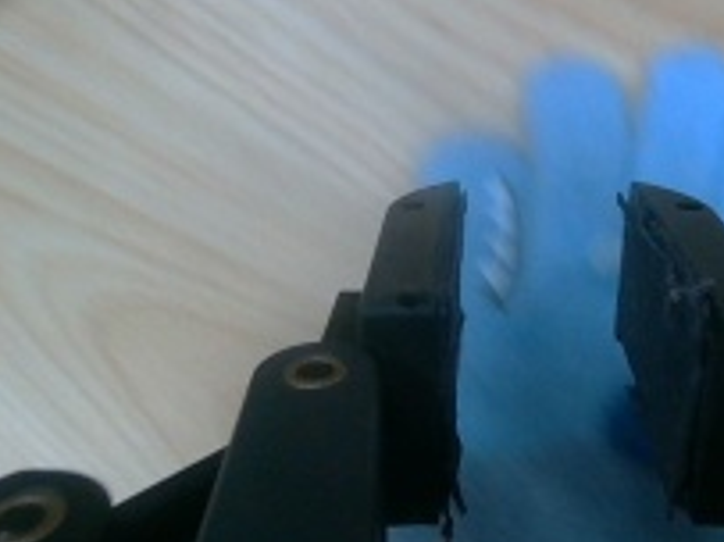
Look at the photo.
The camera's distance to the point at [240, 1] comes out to 16.4 centimetres.
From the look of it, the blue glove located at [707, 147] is 12.8 centimetres from the camera.
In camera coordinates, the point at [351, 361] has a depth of 7.3 centimetres.
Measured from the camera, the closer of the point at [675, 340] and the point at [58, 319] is the point at [675, 340].
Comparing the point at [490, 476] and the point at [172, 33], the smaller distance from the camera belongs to the point at [490, 476].
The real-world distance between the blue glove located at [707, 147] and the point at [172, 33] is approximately 10.8 centimetres.
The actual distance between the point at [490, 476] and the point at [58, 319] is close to 8.2 centimetres.
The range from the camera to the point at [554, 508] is 9.8 centimetres.
